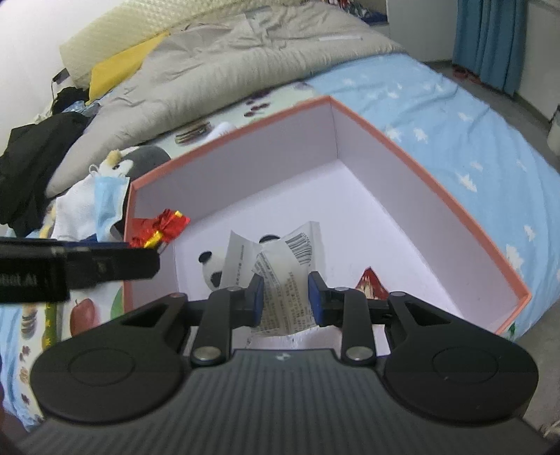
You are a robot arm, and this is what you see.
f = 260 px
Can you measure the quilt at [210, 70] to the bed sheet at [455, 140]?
58.6 cm

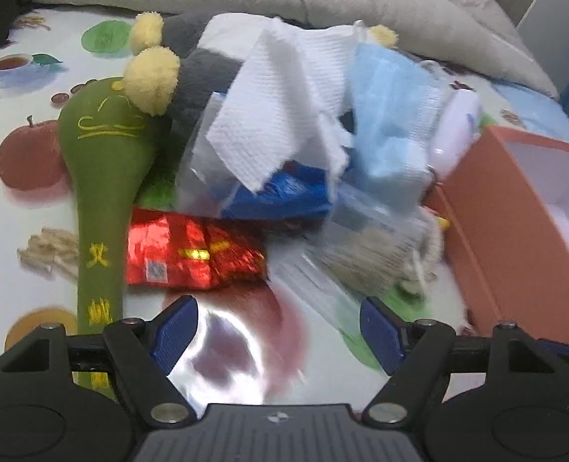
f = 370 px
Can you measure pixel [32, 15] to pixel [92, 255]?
44.3 cm

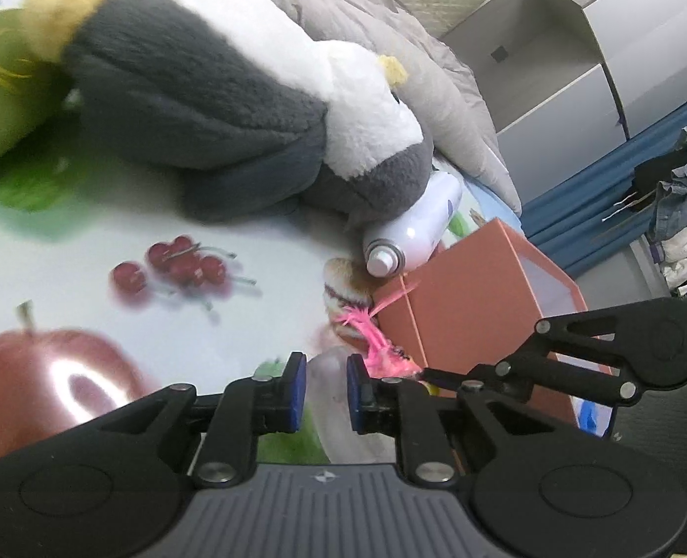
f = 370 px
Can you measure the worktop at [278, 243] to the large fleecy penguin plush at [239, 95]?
11.8 cm

